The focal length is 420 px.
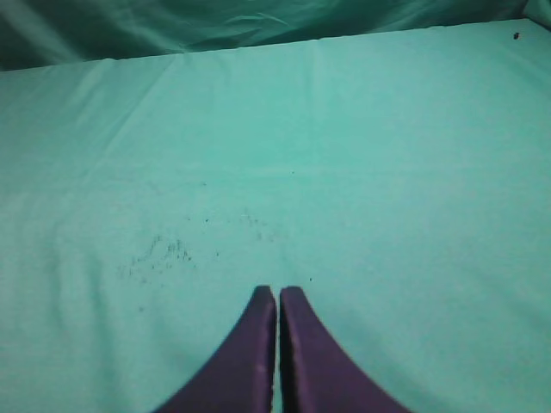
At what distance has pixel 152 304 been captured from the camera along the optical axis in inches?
11.53

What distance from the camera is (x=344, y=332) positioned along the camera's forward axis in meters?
0.26

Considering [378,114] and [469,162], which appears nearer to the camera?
[469,162]

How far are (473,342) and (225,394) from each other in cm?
21.5

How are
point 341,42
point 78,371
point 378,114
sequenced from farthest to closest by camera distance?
point 341,42, point 378,114, point 78,371

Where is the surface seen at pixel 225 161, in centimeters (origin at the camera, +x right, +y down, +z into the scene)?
(-5.2, -3.0, 41.9)

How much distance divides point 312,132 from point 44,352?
295 millimetres

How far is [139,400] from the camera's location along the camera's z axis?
24.1 cm

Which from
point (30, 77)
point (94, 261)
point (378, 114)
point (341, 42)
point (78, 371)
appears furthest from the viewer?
point (30, 77)

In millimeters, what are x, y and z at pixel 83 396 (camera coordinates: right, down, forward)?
(-112, 119, 247)

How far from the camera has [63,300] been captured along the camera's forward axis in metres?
0.31

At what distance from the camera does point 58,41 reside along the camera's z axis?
73.7 centimetres

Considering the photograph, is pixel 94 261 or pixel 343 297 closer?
pixel 343 297

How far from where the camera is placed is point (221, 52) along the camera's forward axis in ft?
2.16

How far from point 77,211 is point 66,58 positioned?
1.583 feet

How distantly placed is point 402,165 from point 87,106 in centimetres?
43.0

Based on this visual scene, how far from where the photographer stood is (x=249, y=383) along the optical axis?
0.07 metres

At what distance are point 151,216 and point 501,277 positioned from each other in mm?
271

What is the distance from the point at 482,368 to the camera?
0.23 m

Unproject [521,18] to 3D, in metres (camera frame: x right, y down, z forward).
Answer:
(0.356, -0.252, 0.620)

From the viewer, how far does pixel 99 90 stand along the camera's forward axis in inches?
24.16

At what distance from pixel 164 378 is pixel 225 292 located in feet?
0.21
